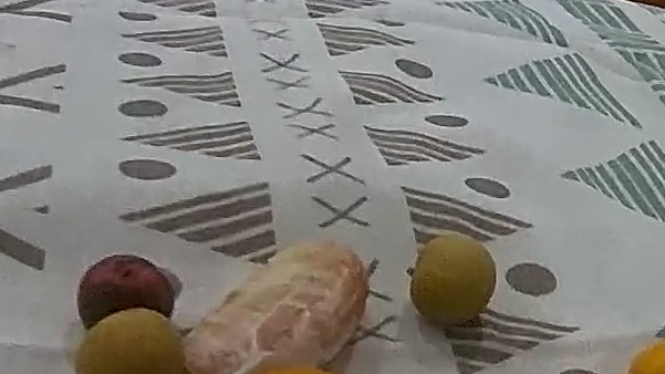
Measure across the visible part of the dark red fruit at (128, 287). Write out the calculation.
Actual size ≈ 2.8 cm
Opposite edges: (77, 294), (179, 281)
Size in pixels = √((179 − 77)² + (294 − 281)²) = 103 px
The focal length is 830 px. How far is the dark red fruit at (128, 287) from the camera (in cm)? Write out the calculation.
Distance = focal length × actual size / size in pixels = 830 × 2.8 / 103 = 22.6 cm
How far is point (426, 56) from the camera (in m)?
0.39
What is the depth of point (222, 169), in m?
0.28
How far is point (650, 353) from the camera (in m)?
0.22
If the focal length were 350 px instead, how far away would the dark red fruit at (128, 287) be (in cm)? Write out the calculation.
Distance = focal length × actual size / size in pixels = 350 × 2.8 / 103 = 9.5 cm
